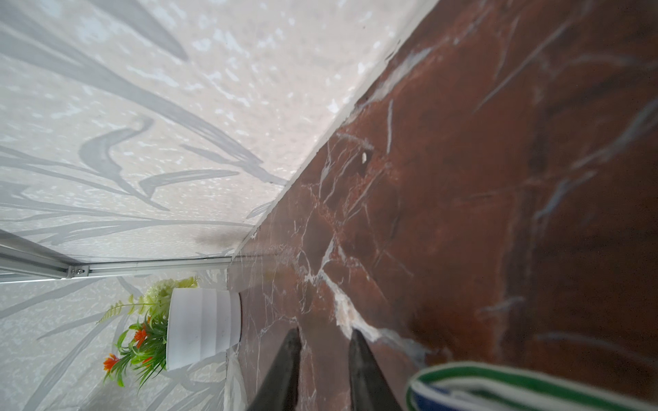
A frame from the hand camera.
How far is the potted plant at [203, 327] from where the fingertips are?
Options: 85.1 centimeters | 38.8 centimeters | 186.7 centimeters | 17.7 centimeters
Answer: 38.8 centimeters
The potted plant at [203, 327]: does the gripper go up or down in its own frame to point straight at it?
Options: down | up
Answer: down
